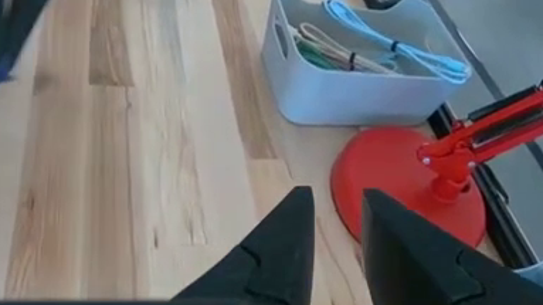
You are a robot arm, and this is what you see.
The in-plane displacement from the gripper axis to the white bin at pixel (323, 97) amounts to 0.017 meters to the right and 0.070 meters down.
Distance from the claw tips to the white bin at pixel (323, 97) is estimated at 0.328 meters.
